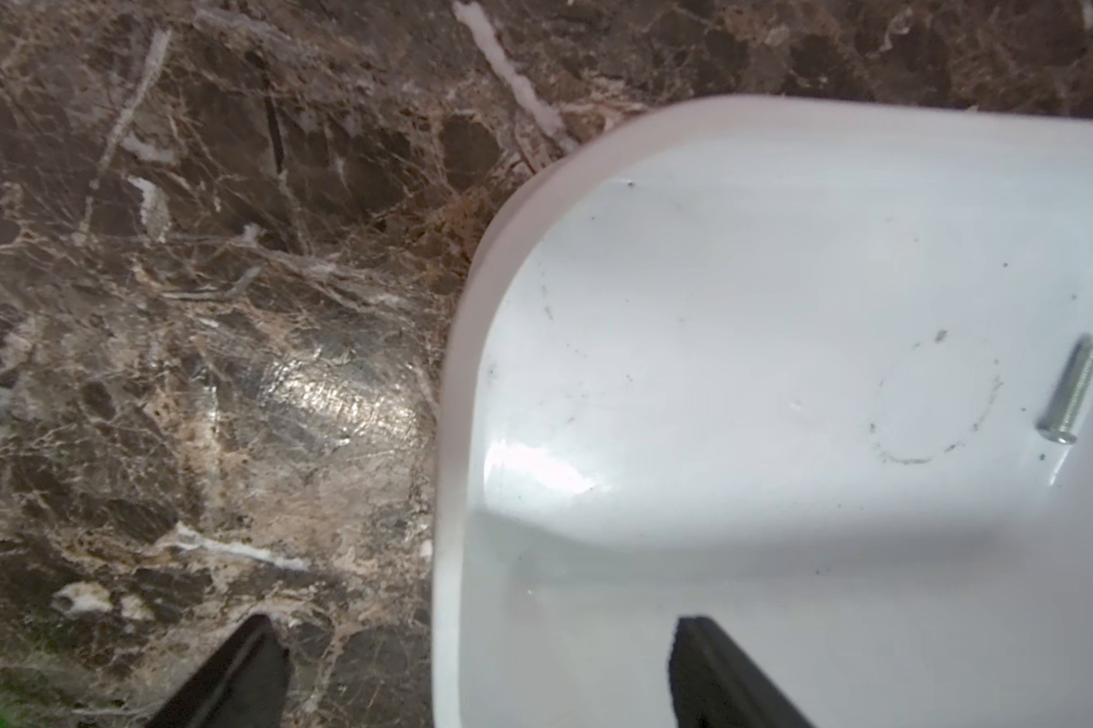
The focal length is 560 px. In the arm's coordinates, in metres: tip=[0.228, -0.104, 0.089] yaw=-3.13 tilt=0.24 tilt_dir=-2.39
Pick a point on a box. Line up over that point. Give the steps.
Box: pixel (647, 264)
Going straight down, the gripper lands at: (433, 427)
Error right in the picture ≈ 0.063 m
Error up in the picture ≈ 0.045 m
Picture right, in the arm's axes = (cos(yaw), sin(yaw)) = (cos(-3.13), sin(-3.13)) = (-1.000, -0.012)
Picture up, in the arm's axes = (-sin(yaw), cos(yaw)) = (0.012, -1.000)
Move = error right · picture right + error up · picture up = 0.063 · (-1.000, -0.012) + 0.045 · (0.012, -1.000) = (-0.062, -0.046) m
Goal = tip + move = (0.228, -0.104) + (-0.062, -0.046) = (0.166, -0.150) m
Length of the move = √((-0.062)² + (-0.046)²) = 0.077 m
Lined up to begin with (within 0.02 m)? 0.077 ≥ 0.02, so no
